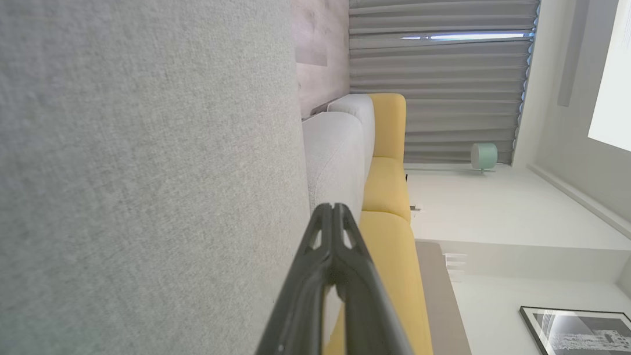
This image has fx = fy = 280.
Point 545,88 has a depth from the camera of 304 cm.
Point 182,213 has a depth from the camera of 16 cm.
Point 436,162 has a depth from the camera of 365 cm.
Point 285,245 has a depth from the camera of 31 cm.
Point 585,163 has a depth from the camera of 245 cm.
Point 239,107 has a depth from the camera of 22 cm.
